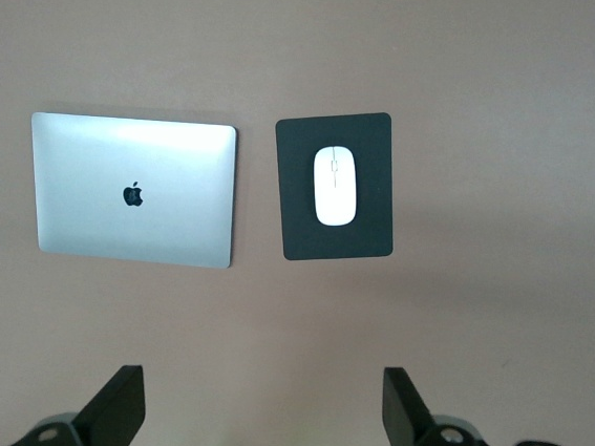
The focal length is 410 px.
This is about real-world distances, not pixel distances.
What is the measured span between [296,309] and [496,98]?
0.421 metres

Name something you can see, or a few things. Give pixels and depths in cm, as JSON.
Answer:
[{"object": "mouse", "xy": [335, 186], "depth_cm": 57.6}, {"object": "laptop", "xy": [134, 189], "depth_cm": 60.6}]

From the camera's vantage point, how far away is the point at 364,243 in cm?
61.5

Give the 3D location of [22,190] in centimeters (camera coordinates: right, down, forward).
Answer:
(-42.7, -5.1, 61.9)

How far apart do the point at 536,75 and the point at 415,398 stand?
58.8 centimetres

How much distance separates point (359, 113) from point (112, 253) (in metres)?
0.430

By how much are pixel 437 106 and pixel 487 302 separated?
305mm

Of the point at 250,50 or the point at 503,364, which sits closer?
the point at 250,50

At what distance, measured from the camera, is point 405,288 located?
2.049 feet

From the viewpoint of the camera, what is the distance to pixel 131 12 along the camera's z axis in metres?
0.570

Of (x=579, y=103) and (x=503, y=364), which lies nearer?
(x=579, y=103)

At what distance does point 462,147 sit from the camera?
23.09 inches

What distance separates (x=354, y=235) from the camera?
61.3 centimetres

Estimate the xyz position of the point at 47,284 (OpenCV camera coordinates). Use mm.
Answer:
(-405, 100, 643)

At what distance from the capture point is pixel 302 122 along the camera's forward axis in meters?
0.587

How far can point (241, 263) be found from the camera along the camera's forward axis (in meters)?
0.627

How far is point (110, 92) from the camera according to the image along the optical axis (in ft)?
1.935

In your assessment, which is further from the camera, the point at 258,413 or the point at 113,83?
the point at 258,413
